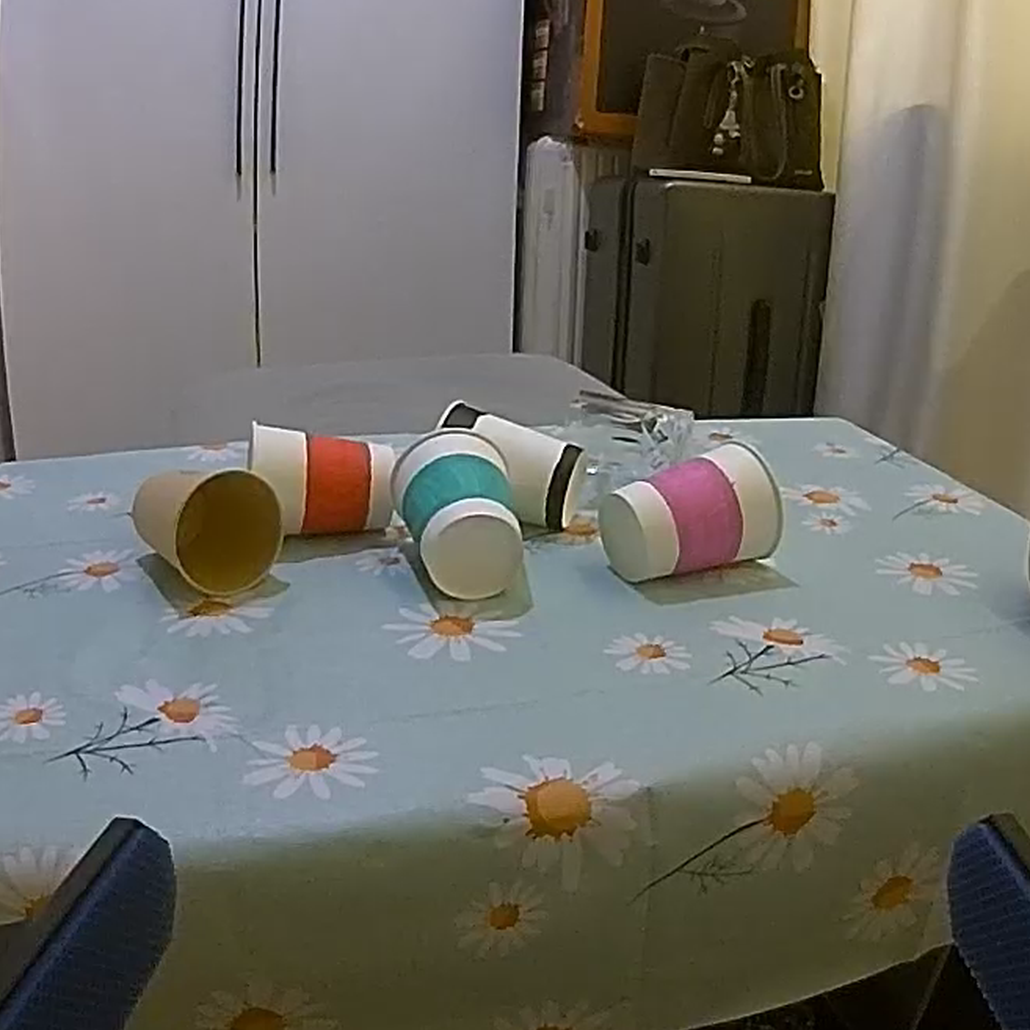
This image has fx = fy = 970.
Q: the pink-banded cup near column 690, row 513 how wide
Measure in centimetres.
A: Close to 6.6 centimetres.
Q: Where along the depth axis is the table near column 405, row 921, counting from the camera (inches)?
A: Maybe 14.0 inches.
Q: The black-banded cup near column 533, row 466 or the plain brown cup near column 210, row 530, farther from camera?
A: It's the black-banded cup.
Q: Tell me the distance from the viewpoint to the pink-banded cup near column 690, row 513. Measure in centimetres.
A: I'd estimate 54.5 centimetres.
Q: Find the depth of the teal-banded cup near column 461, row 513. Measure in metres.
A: The depth is 0.508 metres.
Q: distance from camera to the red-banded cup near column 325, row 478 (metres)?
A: 0.574 metres or so.
